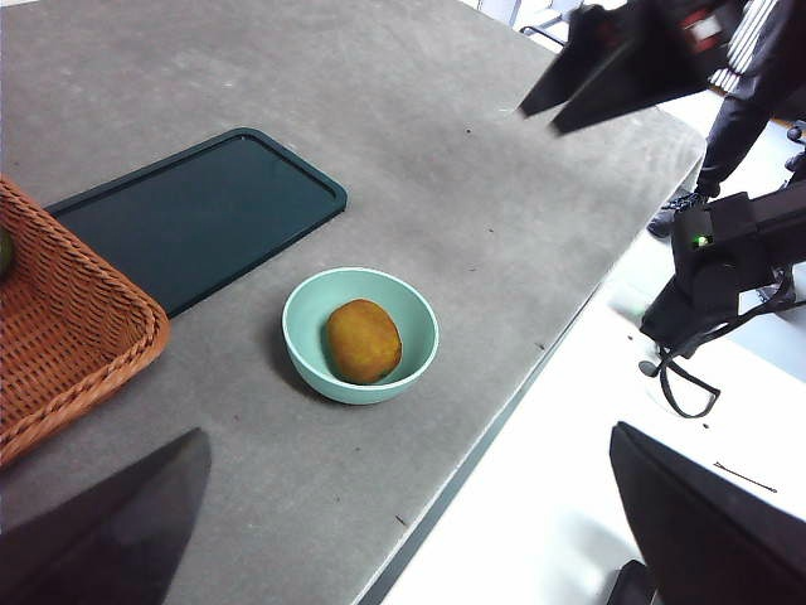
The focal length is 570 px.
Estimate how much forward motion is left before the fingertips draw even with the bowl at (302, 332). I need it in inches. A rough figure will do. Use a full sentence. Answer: The axial distance from the jaws to the bowl at (302, 332) is 13 in.
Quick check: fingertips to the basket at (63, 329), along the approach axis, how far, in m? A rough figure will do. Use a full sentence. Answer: The gripper's remaining advance to be level with the basket at (63, 329) is 0.29 m.
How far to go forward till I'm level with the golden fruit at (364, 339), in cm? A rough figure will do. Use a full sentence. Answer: The approach depth from the fingertips to the golden fruit at (364, 339) is about 30 cm.
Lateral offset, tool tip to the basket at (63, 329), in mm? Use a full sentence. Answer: Lining my fingers up with the basket at (63, 329) takes a sideways move of 260 mm to the left.
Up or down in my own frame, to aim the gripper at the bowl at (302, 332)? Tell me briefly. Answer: You'd move down.
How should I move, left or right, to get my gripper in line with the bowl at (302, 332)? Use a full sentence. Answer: Compared with the jaws, the bowl at (302, 332) is off to the left.
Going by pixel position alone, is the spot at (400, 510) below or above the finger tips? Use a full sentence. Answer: In the image, the spot at (400, 510) is below the finger tips.
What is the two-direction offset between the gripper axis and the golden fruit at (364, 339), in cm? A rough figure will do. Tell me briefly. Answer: Shift 4 cm to the left and 11 cm down.
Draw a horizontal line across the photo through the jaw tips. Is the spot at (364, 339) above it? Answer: Yes.
